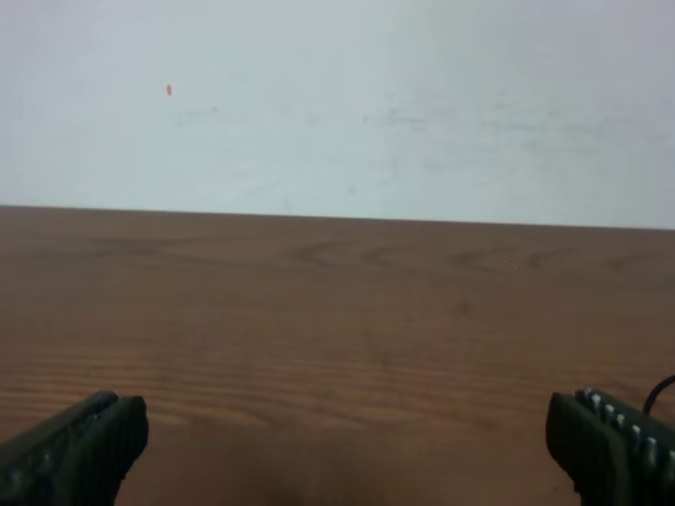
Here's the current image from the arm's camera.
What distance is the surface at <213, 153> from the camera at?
61.0 cm

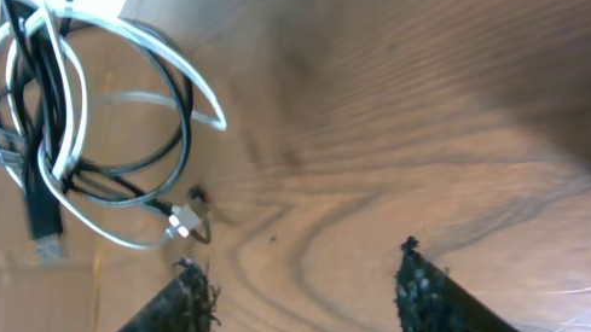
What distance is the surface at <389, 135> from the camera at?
20.3 cm

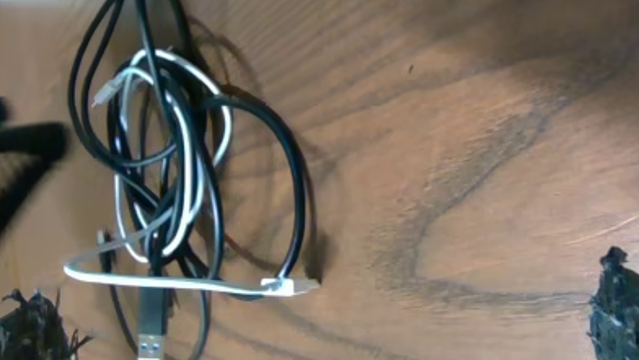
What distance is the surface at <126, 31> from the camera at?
34.9 cm

